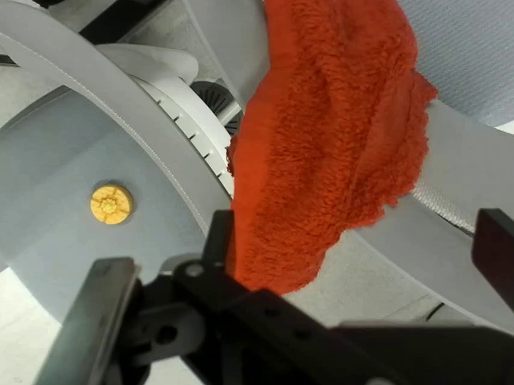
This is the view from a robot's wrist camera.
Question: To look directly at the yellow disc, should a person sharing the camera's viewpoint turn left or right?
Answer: left

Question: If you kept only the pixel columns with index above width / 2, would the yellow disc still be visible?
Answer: no

